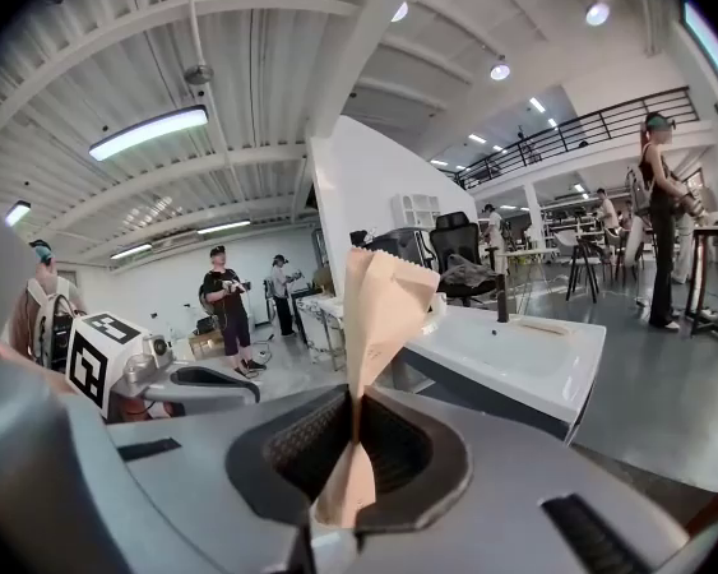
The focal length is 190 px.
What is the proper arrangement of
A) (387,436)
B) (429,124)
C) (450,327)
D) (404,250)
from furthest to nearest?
(429,124) → (404,250) → (450,327) → (387,436)

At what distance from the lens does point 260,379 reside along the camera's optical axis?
2.065m

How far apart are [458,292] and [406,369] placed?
953 millimetres

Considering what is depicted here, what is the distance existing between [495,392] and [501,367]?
0.066 meters

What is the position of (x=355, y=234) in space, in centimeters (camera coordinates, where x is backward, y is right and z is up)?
(-252.1, -5.1, 70.5)

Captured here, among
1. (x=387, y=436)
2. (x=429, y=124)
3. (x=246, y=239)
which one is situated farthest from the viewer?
(x=429, y=124)

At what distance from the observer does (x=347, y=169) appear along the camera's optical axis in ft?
9.523

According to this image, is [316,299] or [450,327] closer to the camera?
[450,327]

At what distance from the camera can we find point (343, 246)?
6.827ft

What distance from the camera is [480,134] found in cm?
568.6

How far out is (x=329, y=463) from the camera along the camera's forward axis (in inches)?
3.17

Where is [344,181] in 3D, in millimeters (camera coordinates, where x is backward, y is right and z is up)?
(-2877, -225, 1682)

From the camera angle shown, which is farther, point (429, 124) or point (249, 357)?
point (429, 124)

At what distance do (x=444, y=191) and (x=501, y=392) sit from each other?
4.559m

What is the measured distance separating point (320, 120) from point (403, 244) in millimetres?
1574

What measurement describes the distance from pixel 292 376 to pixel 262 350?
135.4cm

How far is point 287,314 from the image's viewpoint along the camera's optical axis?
3559 mm

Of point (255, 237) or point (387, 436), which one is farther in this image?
point (255, 237)

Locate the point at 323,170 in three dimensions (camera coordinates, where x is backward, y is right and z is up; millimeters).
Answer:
(-1979, -401, 1314)

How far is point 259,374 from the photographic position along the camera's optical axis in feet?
7.244

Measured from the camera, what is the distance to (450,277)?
5.674 feet

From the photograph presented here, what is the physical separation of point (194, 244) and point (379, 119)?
7065mm

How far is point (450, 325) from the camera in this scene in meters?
0.720
